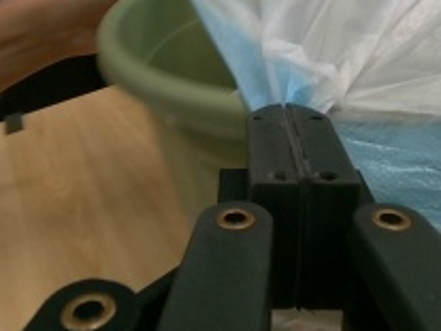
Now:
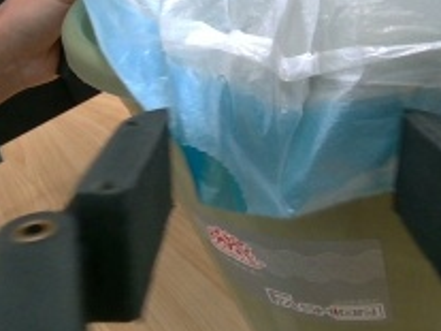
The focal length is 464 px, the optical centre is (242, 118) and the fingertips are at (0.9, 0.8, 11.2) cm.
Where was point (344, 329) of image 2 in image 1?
out of view
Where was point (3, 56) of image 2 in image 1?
[60, 22]
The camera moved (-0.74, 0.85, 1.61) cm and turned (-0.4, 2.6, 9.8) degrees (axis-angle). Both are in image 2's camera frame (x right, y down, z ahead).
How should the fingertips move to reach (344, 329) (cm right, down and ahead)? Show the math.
In image 1: out of view, so can't triangulate
Estimated depth ≈ 17.8 cm
Right of the camera = (x − centre x) × depth / focal length = (344 − 242) × 17.8 / 464 = 3.9 cm
Down from the camera = (y − centre y) × depth / focal length = (329 − 118) × 17.8 / 464 = 8.1 cm
Offset = (right, down, depth) − fingertips = (3.9, 8.1, 17.8) − (0.9, 0.8, 11.2) = (3.0, 7.3, 6.6) cm
Would the fingertips close on that exact spot? no
